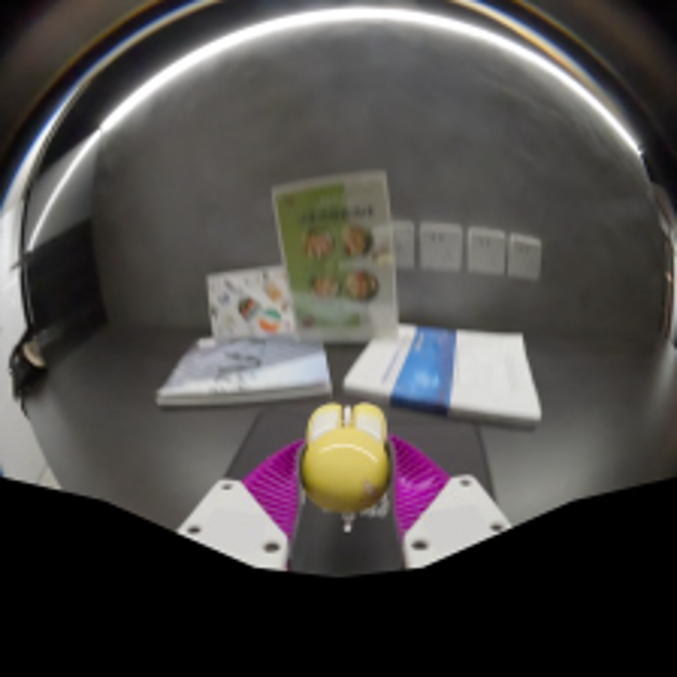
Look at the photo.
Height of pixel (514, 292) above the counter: 107 millimetres
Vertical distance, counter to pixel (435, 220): 246 millimetres
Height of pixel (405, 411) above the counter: 0 millimetres
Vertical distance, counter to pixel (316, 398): 0 millimetres
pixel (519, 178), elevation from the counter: 373 millimetres
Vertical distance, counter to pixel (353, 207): 267 millimetres
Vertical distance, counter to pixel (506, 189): 339 millimetres
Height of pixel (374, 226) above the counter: 233 millimetres
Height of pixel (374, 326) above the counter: 43 millimetres
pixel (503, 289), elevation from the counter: 111 millimetres
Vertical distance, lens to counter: 251 millimetres
